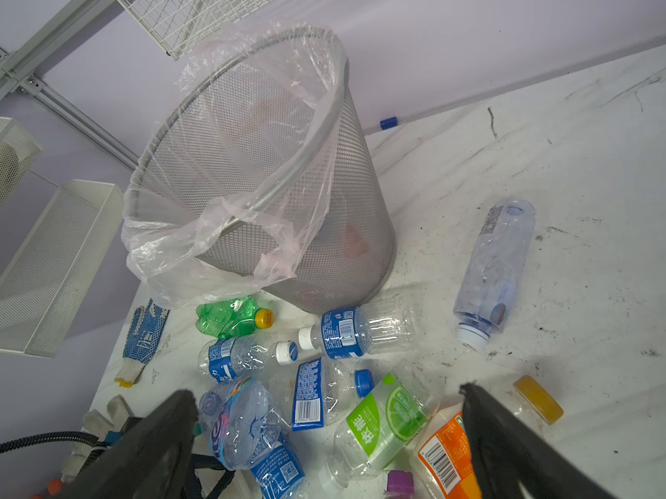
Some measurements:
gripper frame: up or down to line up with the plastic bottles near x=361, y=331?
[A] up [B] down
B
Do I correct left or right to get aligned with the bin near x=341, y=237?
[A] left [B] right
B
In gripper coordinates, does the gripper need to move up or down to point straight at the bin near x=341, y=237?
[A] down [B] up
A
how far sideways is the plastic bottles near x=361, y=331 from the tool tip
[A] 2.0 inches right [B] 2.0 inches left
A
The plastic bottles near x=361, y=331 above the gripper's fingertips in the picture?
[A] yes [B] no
A
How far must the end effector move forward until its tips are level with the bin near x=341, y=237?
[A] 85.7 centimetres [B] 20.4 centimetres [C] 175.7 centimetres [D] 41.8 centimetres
B
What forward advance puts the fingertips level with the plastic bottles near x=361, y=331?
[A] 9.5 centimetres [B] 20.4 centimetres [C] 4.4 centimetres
B
